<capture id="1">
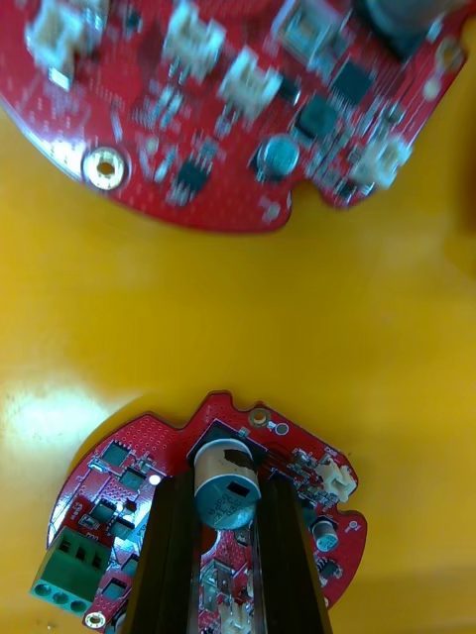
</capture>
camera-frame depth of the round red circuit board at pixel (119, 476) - 0.104 metres
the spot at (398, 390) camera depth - 0.111 metres
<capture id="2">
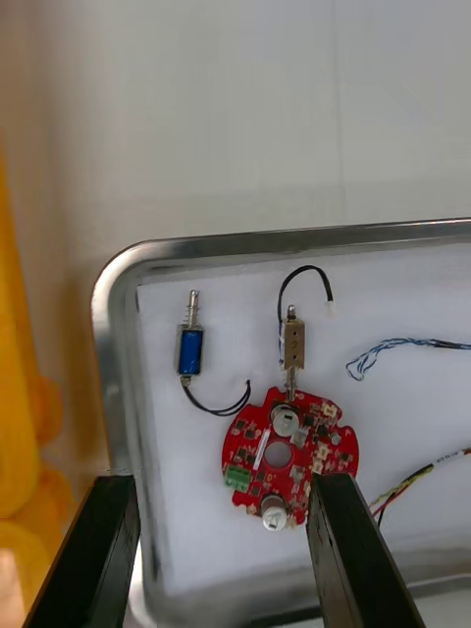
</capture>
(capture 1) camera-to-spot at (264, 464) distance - 0.108 metres
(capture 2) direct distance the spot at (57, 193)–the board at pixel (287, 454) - 0.223 metres
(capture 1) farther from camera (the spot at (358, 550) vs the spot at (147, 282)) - the spot at (358, 550)
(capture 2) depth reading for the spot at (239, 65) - 0.238 metres
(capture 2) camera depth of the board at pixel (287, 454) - 0.260 metres
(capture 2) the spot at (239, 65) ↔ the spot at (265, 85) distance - 0.020 metres
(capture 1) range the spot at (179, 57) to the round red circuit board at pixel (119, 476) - 0.098 metres
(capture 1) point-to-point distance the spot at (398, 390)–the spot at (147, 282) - 0.077 metres
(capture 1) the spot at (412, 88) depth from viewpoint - 0.074 metres
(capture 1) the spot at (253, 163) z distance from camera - 0.071 metres
